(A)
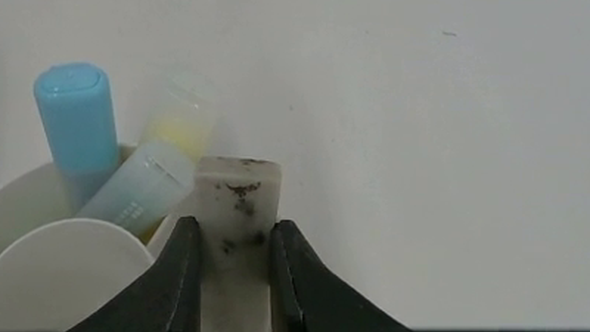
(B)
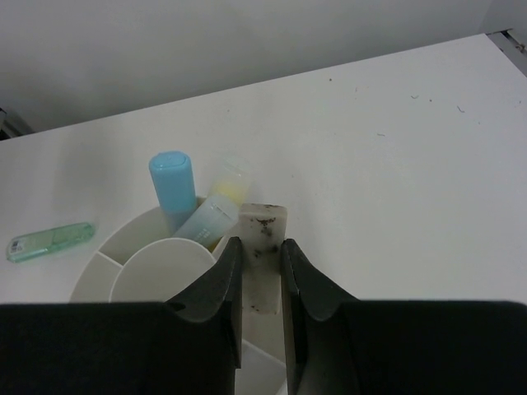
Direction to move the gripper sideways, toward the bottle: left.
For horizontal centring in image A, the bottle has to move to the right.
